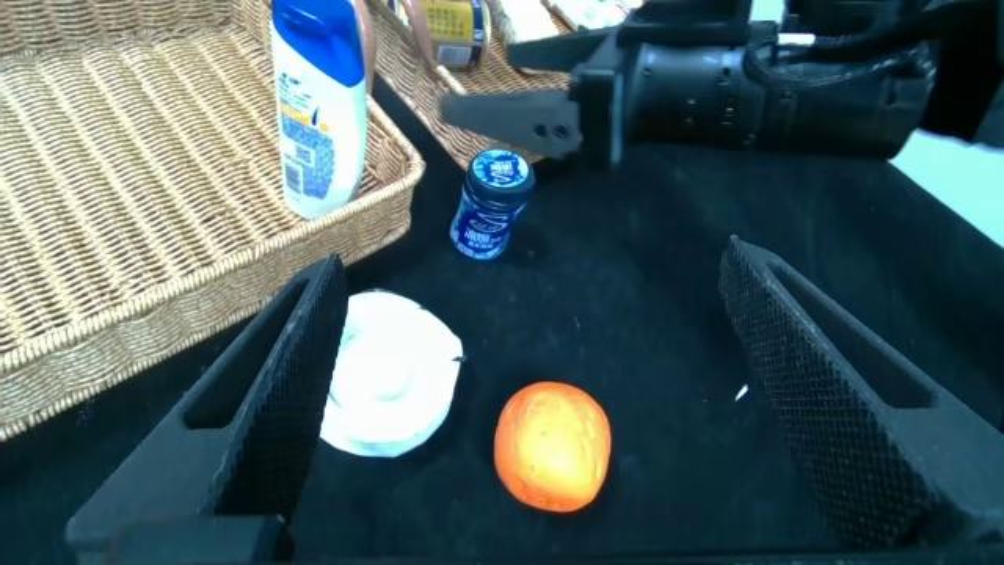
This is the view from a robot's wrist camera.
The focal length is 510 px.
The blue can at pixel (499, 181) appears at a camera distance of 0.36 meters.
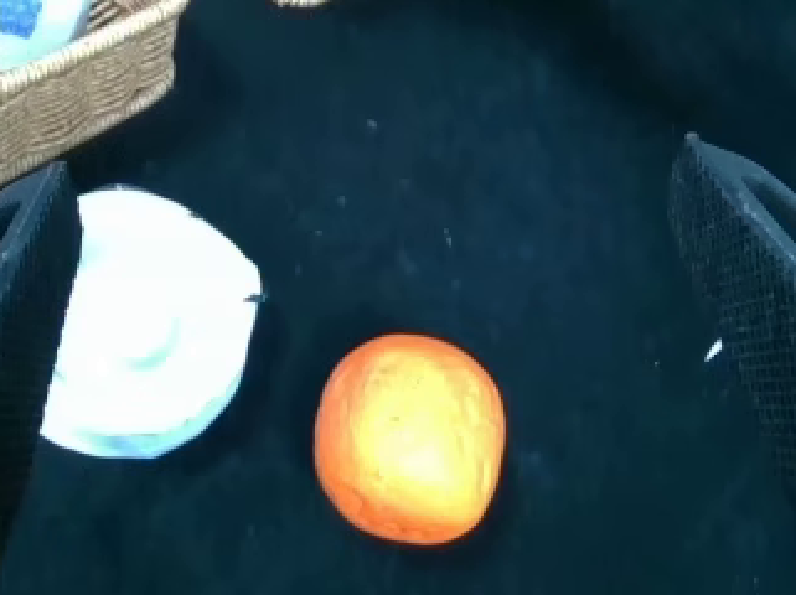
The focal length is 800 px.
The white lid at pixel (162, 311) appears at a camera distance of 0.32 meters.
